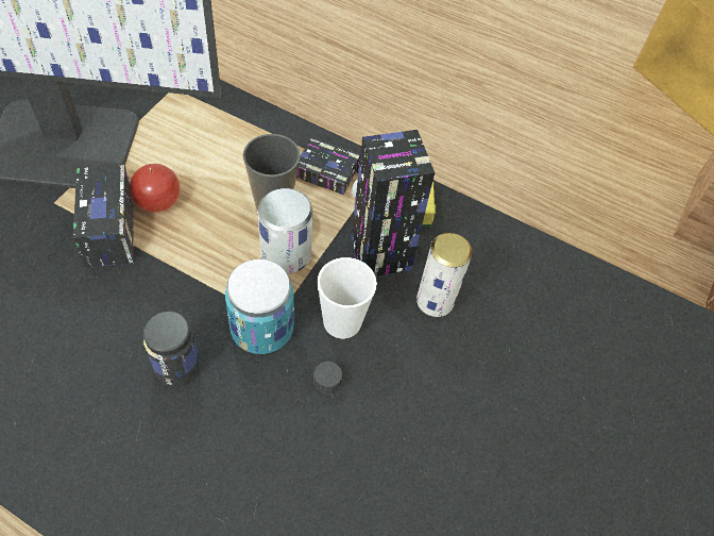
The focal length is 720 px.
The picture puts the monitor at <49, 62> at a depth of 988 mm.
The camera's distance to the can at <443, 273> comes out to 919 mm.
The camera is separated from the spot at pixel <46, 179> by 1084 mm.
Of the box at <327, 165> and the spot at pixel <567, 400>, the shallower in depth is the spot at pixel <567, 400>.
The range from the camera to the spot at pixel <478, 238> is 1094 mm.
